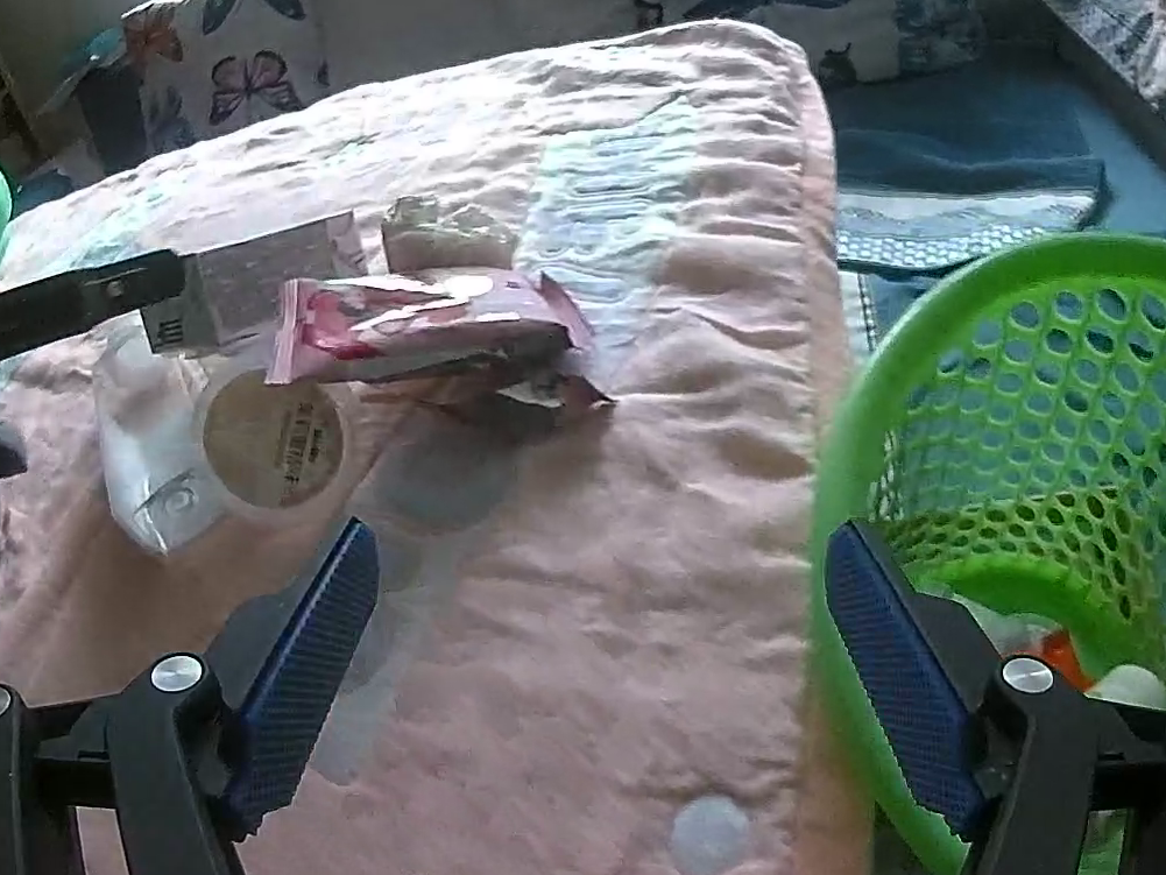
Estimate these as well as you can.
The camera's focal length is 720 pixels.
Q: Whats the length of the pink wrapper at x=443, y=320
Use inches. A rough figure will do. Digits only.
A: 5
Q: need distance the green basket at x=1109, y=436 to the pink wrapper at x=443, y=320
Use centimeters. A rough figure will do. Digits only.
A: 32
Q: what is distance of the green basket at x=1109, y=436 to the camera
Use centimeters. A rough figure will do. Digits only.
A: 29
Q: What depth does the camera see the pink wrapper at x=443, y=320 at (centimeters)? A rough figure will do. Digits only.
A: 26
